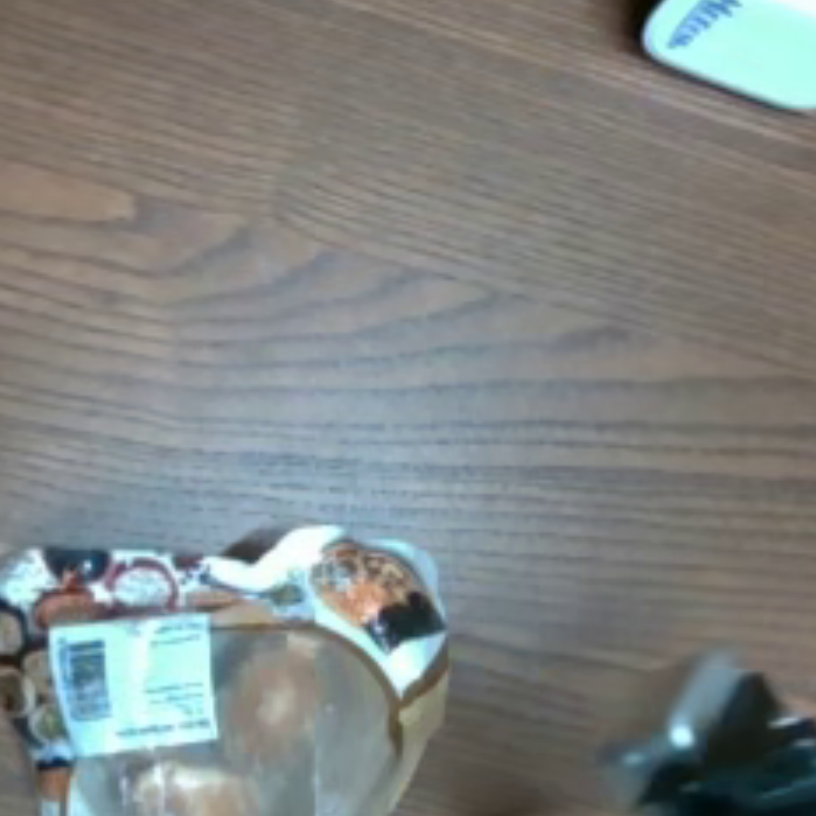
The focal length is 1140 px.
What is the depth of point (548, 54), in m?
0.426
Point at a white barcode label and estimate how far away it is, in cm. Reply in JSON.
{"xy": [131, 667], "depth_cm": 34.0}
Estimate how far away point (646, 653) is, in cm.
41.8
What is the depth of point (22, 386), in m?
0.369
